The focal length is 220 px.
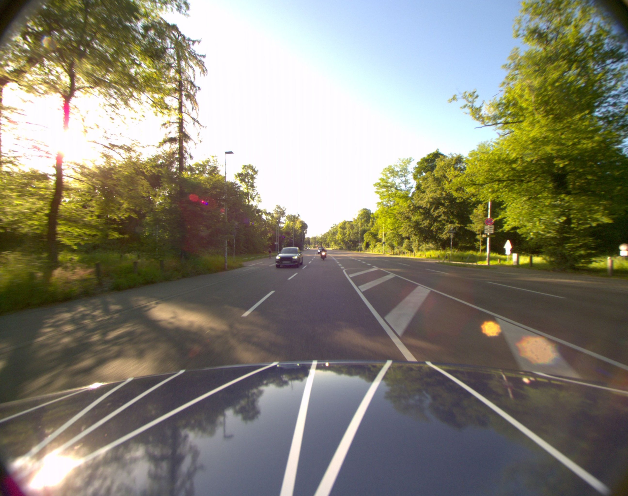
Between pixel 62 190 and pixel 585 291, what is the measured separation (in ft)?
63.5

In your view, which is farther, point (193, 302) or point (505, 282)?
point (505, 282)

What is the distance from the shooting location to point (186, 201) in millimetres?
11465

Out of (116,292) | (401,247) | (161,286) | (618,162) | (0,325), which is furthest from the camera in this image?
(401,247)

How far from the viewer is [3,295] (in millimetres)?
5235

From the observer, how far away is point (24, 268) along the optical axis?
5.78 m

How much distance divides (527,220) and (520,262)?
4.58 metres

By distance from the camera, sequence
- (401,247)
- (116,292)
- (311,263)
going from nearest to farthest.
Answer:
(116,292) < (311,263) < (401,247)

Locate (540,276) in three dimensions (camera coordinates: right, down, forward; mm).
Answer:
(11790, 1364, 11539)

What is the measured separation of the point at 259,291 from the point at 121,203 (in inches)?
345

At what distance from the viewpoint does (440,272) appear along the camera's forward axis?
13748 mm

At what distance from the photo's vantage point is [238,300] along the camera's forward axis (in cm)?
723

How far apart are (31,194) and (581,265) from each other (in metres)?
25.9

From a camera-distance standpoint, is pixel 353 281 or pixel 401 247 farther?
pixel 401 247

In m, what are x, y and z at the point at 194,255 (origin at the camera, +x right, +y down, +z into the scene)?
(-8.74, 0.39, 15.98)

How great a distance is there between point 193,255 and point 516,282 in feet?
57.3

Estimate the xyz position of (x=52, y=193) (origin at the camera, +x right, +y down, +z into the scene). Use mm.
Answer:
(-10591, -2297, 8900)

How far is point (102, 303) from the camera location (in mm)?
6762

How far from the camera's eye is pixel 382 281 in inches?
414

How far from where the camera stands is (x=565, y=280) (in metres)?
10.1

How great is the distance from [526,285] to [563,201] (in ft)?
28.1

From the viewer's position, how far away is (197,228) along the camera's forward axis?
44.6 ft

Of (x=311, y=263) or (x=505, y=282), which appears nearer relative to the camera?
(x=505, y=282)
